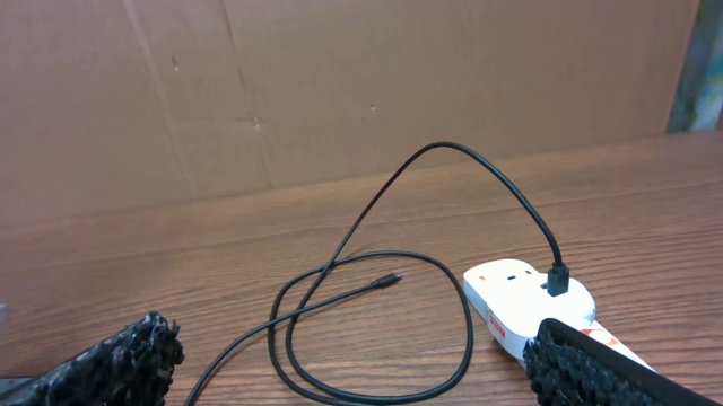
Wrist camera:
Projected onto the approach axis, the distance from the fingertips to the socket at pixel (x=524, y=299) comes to 136mm.
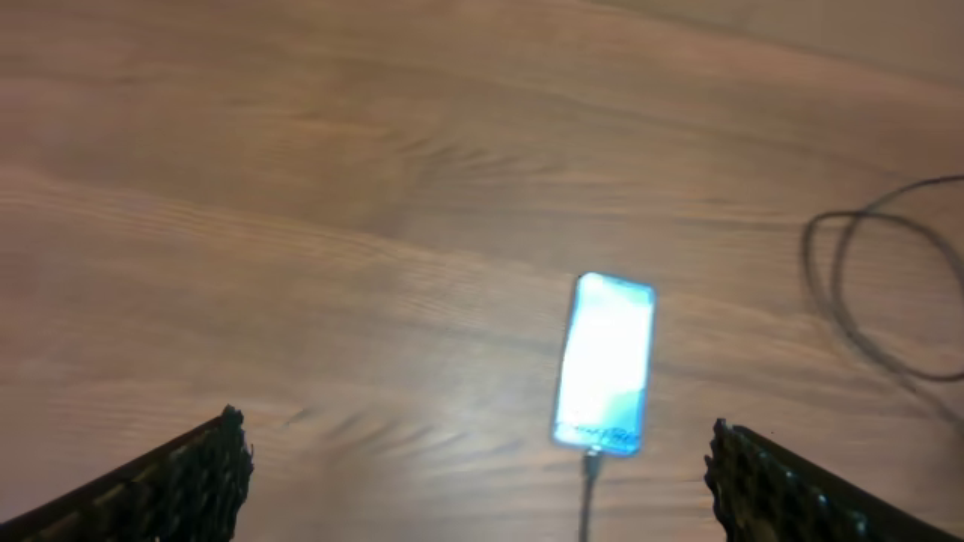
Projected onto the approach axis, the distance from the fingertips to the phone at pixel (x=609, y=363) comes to 295mm.
